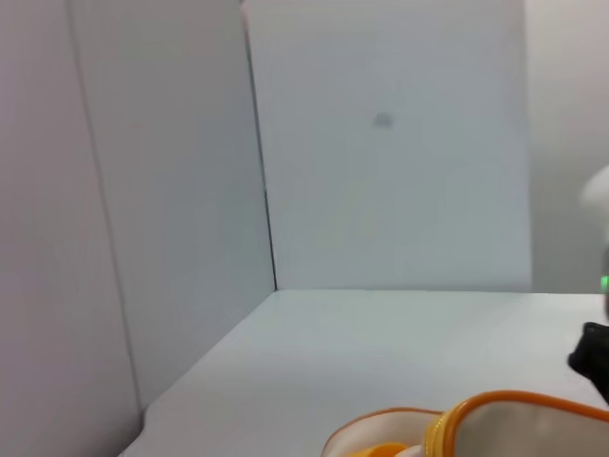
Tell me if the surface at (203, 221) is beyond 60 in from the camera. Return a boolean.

false

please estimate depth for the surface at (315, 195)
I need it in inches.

36.1 in

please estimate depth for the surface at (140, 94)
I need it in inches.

24.5 in

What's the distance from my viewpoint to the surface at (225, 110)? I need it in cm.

81.3 cm

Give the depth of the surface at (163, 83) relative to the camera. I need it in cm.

66.5 cm

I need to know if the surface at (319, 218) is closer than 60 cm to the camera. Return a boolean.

false

